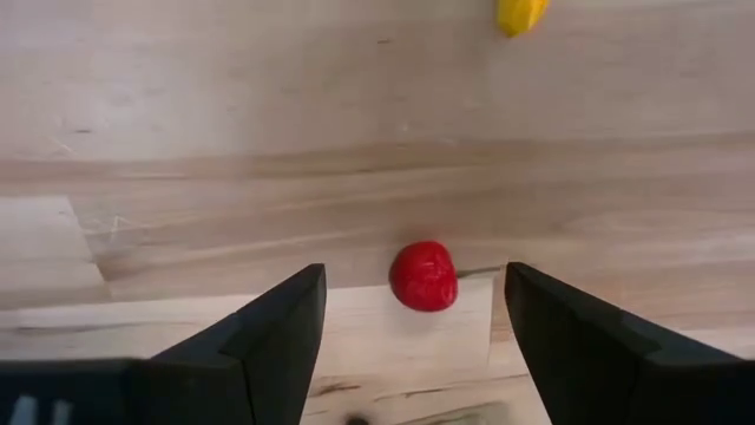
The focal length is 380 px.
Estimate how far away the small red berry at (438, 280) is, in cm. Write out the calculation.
Actual size ≈ 2.1 cm
Edge pixels: (425, 312), (450, 253)
Apparent size = √((450 - 425)² + (312 - 253)²) = 64 px
Depth = focal length · actual size / apparent size = 380 · 2.1 / 64 = 12.5 cm
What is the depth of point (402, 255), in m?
0.133
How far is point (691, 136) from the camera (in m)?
0.123
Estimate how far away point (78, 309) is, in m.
0.144
